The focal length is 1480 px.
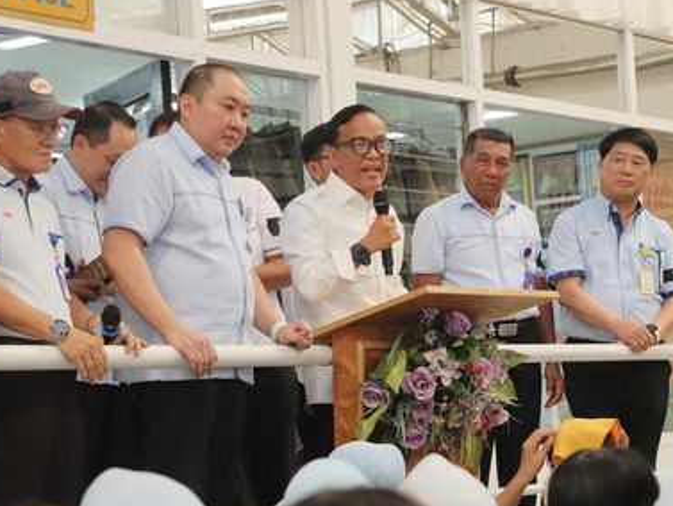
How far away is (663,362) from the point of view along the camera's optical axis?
470cm

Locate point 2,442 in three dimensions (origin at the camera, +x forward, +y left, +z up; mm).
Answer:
(3128, 709, -402)

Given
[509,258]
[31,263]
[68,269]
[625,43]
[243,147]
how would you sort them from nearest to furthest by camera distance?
[31,263], [68,269], [509,258], [243,147], [625,43]

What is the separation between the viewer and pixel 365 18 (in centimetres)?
651

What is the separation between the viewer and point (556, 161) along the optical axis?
7.53m

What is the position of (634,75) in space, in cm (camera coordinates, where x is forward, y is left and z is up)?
(785, -157, 93)

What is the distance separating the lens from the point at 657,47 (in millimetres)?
8068

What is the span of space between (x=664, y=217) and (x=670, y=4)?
1138 mm

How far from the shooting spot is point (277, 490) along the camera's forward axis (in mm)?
3990

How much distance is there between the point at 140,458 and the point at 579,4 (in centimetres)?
453

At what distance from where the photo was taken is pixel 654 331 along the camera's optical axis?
14.8 feet

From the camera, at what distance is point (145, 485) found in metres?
1.45

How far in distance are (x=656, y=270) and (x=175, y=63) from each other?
2.02 meters

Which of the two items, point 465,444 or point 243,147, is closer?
point 465,444

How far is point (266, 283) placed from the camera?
4250 mm

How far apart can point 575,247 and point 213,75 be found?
1.75 meters

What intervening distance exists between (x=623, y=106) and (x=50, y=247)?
198 inches

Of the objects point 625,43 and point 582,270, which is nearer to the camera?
point 582,270

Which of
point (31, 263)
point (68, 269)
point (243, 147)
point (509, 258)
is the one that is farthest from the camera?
point (243, 147)

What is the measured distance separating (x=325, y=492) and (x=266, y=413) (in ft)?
9.63

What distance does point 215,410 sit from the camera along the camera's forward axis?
3.42 metres

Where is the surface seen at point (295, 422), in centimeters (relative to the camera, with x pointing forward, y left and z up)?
(412, 11, -47)

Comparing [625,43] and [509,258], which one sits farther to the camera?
[625,43]
